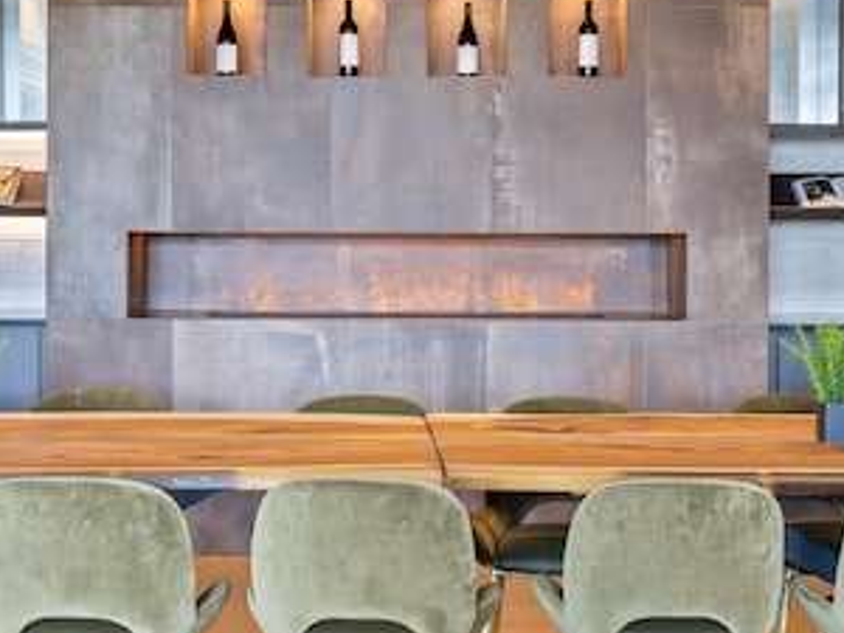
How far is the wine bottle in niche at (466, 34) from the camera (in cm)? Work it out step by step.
Endpoints: (468, 1), (467, 77)
Actual size: about 30.4 cm
Size in the image = sqrt((468 - 467)^2 + (77 - 1)^2) = 76 px
Focal length: about 1600 px
Depth = focal length * actual size / size in the image = 1600 * 30.4 / 76 = 640.0 cm
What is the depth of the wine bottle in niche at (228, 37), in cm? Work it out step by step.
Endpoints: (227, 0), (226, 76)
Actual size: about 30.4 cm
Size in the image = sqrt((227 - 226)^2 + (76 - 0)^2) = 76 px
Depth = focal length * actual size / size in the image = 1600 * 30.4 / 76 = 640.0 cm
